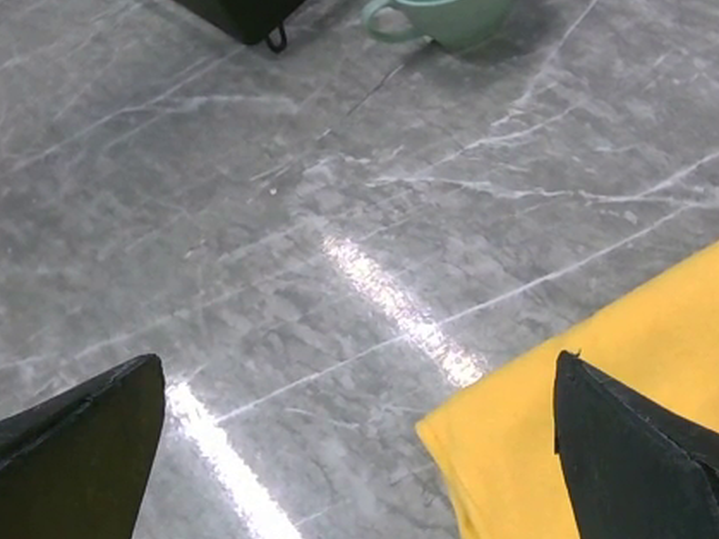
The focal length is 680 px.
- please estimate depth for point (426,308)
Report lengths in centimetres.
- The camera is separated from point (426,308) by 39.1 centimeters.
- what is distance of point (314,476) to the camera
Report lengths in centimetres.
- The camera is separated from point (314,476) by 36.6 centimeters.
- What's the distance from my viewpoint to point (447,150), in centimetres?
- The distance from the camera to point (447,150) is 43.8 centimeters.
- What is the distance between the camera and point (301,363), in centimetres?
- Point (301,363) has a depth from the camera of 40.0 centimeters.
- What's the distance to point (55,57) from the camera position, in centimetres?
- Judging by eye, point (55,57) is 61.3 centimeters from the camera.
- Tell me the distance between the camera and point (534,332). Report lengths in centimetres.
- The camera is separated from point (534,332) by 36.5 centimeters.
